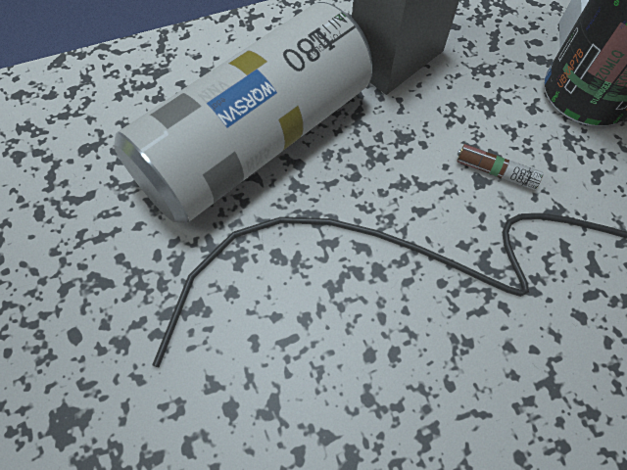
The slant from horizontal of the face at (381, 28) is 90°.
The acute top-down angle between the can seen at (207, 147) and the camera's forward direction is 45°.
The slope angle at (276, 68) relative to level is 15°.
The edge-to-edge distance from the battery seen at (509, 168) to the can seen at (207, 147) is 6cm.
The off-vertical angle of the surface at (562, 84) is 0°.
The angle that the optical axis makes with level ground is 64°.
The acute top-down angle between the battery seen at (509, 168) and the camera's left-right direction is 24°.
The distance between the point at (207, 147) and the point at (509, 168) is 16cm.
